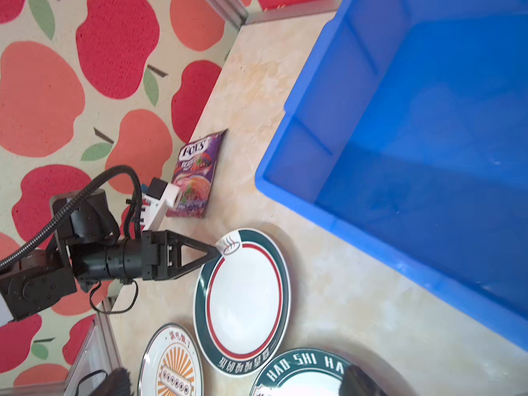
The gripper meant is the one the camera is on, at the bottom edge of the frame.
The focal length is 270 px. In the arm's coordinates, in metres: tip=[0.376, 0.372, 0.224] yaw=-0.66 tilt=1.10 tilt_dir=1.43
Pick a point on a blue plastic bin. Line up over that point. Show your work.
Blue plastic bin: at (443, 147)
Going straight down, the gripper lands at: (401, 364)
Gap right in the image ≈ 0.077 m
Gap up in the image ≈ 0.168 m
Image right, in the arm's axes = (cos(yaw), sin(yaw)) = (cos(-0.66), sin(-0.66)) = (0.790, -0.613)
Image up, in the arm's axes = (-sin(yaw), cos(yaw)) = (0.613, 0.790)
Move = gap right · image right + gap up · image up = 0.077 · (0.790, -0.613) + 0.168 · (0.613, 0.790) = (0.164, 0.086) m
New position = tip + move = (0.376, 0.372) + (0.164, 0.086) = (0.540, 0.458) m
Length of the move = √(0.164² + 0.086²) = 0.185 m
Lined up already (within 0.02 m)? 0.185 ≥ 0.02, so no
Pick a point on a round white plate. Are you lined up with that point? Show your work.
Round white plate: at (170, 391)
Going straight down, the gripper lands at: (401, 364)
Gap right in the image ≈ -0.348 m
Gap up in the image ≈ -0.041 m
Image right, in the arm's axes = (cos(yaw), sin(yaw)) = (cos(-0.66), sin(-0.66)) = (0.790, -0.613)
Image up, in the arm's axes = (-sin(yaw), cos(yaw)) = (0.613, 0.790)
Move = gap right · image right + gap up · image up = -0.348 · (0.790, -0.613) + (-0.041) · (0.613, 0.790) = (-0.300, 0.181) m
New position = tip + move = (0.376, 0.372) + (-0.300, 0.181) = (0.076, 0.553) m
Length of the move = √((-0.300)² + 0.181²) = 0.350 m
Lined up (within 0.02 m)? 0.350 ≥ 0.02, so no
